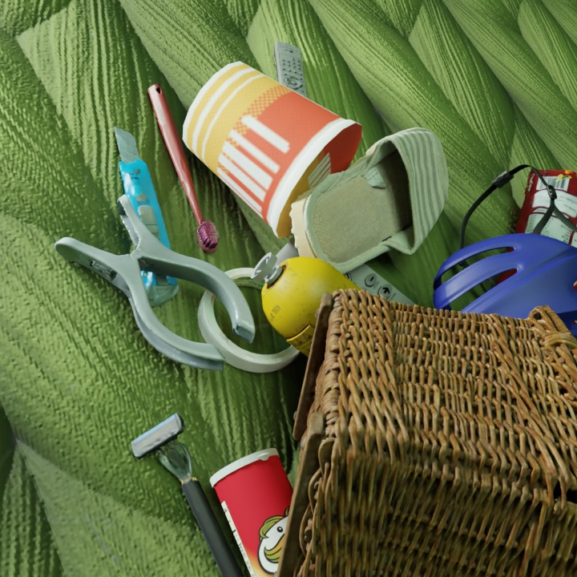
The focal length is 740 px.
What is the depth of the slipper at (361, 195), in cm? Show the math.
Edges: (301, 256), (445, 154)
Real span across the line of sight ≈ 17.0 cm
Span in the image = √((445 - 301)² + (256 - 154)²) = 176 px
Depth = focal length · real span / span in the image = 740 · 17.0 / 176 = 71.5 cm
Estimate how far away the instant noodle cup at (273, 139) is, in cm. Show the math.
Edges: (206, 82), (321, 181)
Real span across the line of sight ≈ 13.9 cm
Span in the image = √((321 - 206)² + (181 - 82)²) = 152 px
Depth = focal length · real span / span in the image = 740 · 13.9 / 152 = 67.7 cm
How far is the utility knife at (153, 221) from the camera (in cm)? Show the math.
Edges: (128, 131), (165, 302)
Real span across the line of sight ≈ 14.9 cm
Span in the image = √((165 - 128)² + (302 - 131)²) = 175 px
Depth = focal length · real span / span in the image = 740 · 14.9 / 175 = 63.0 cm
